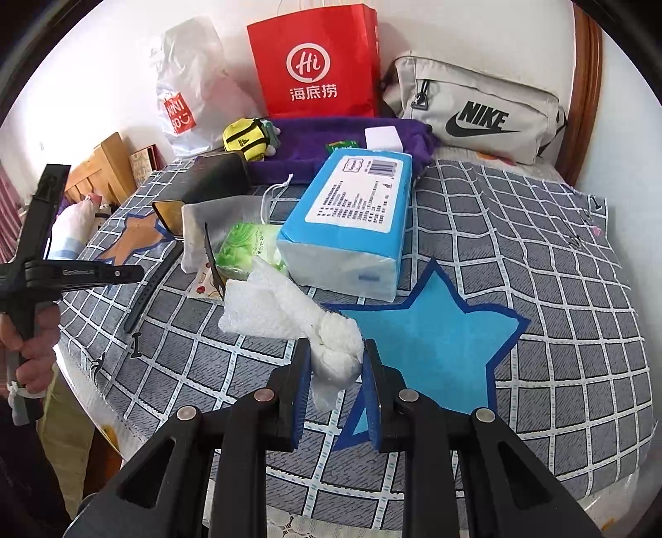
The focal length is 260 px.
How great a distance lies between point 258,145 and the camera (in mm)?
346

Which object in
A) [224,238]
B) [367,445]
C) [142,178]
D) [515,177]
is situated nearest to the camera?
[367,445]

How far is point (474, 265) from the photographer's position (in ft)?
0.702

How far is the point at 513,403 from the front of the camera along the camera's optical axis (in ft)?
0.439

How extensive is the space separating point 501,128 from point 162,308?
57.2cm

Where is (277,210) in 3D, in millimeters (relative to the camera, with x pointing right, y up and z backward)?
(-71, 87, -296)

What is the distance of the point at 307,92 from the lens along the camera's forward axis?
393mm

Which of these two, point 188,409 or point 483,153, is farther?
point 483,153

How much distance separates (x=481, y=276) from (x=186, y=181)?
0.346 m

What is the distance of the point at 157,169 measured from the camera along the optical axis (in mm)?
714

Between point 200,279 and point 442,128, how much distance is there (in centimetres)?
44.8

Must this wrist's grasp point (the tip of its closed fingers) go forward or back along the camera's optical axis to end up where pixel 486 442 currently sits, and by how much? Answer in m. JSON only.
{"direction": "back", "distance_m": 0.078}

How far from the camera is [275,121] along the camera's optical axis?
1.468 ft

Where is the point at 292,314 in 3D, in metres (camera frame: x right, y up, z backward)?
(-0.022, -0.016, -0.125)

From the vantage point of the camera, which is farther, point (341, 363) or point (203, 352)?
point (203, 352)

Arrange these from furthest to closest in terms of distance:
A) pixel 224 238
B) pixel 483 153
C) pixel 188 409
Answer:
pixel 483 153 → pixel 224 238 → pixel 188 409

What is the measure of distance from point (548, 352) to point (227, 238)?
0.315 metres

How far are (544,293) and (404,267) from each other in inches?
5.84

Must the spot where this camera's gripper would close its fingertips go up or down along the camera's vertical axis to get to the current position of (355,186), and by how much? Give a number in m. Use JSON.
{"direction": "up", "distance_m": 0.119}

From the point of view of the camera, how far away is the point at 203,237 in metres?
0.252

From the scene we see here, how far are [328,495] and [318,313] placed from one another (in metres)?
0.116

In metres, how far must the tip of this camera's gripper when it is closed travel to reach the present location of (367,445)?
0.069

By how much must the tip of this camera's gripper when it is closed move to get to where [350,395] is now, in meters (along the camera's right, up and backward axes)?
(0.008, -0.041, -0.031)

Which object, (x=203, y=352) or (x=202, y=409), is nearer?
(x=202, y=409)

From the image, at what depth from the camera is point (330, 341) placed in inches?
4.54

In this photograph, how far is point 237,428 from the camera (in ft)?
0.195

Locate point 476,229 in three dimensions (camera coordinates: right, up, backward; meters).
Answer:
(0.150, 0.056, -0.241)
